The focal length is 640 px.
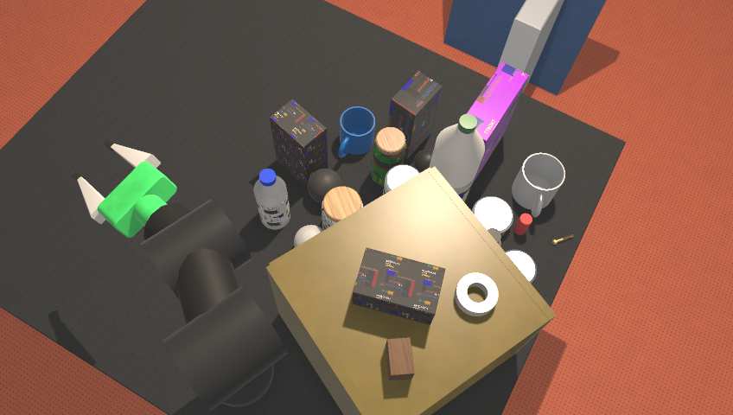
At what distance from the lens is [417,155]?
1.349 meters

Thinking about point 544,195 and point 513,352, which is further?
point 544,195

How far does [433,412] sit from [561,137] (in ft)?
2.213

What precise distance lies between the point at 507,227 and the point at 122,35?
3.242ft

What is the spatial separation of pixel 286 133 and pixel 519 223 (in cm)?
49.5

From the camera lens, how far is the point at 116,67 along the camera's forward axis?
147.1cm

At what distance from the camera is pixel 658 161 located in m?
2.476

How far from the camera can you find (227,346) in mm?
666

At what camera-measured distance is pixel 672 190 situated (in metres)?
2.422

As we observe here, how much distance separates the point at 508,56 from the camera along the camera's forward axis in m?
2.077

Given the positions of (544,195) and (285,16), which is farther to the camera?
(285,16)

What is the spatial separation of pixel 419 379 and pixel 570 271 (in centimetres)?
146.3

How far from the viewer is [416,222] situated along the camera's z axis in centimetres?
105.6

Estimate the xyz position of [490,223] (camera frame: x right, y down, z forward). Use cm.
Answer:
(25.0, 3.2, 129.9)

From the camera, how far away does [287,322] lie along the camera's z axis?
118.5 cm

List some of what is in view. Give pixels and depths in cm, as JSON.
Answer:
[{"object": "box", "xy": [415, 110], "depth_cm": 125.0}, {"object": "can", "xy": [493, 213], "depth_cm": 130.9}, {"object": "cylinder", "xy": [523, 224], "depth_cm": 128.4}, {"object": "jar", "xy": [387, 152], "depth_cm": 124.0}]

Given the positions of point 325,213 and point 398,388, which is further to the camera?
point 325,213

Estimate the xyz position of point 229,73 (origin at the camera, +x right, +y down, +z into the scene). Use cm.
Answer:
(-31.4, -30.8, 147.7)
